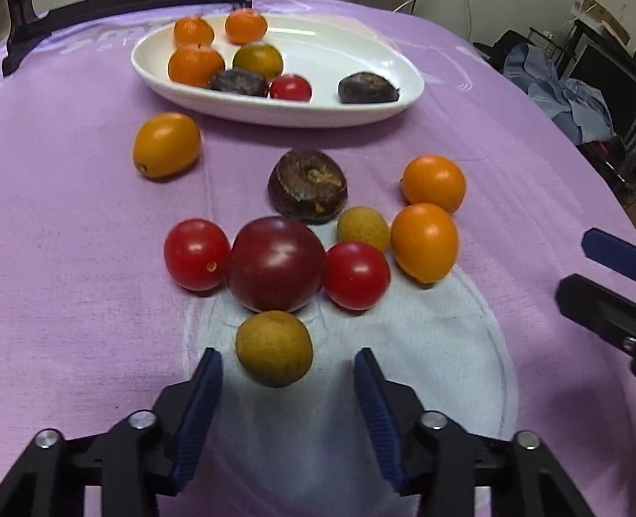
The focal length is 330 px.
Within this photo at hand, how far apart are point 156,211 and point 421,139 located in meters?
0.210

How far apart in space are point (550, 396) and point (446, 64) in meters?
0.431

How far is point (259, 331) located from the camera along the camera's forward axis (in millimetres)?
113

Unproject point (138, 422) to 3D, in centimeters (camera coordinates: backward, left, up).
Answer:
(-6.7, 4.5, -4.1)

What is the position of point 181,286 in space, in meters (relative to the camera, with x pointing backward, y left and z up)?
(-0.138, 0.060, -0.012)

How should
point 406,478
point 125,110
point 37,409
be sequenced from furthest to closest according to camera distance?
point 125,110 > point 37,409 > point 406,478

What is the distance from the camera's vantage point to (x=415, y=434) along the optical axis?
75mm

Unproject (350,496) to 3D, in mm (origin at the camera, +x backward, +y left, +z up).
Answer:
(-101, -14, -89)

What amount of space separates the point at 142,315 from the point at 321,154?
12.3cm

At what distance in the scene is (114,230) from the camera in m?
0.146

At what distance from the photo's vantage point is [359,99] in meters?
0.229

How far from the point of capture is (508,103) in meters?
0.371

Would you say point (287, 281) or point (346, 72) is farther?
point (346, 72)

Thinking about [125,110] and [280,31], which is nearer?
[125,110]

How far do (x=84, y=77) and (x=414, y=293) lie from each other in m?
0.344

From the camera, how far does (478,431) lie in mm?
126

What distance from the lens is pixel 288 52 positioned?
30.9cm

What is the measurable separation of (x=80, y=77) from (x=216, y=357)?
31.3 centimetres

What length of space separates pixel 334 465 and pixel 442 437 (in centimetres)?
5.7

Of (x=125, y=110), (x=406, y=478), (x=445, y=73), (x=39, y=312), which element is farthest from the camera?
(x=445, y=73)

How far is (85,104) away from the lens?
20.5 centimetres

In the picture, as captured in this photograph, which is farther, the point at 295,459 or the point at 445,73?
the point at 445,73

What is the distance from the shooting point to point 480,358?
149 millimetres
